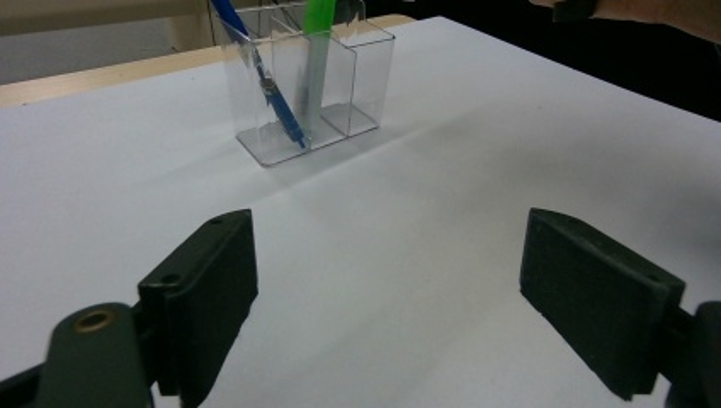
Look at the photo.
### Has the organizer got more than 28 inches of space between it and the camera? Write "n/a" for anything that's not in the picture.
No

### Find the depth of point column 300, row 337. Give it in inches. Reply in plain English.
7.9 inches.

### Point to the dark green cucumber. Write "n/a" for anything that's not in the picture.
n/a

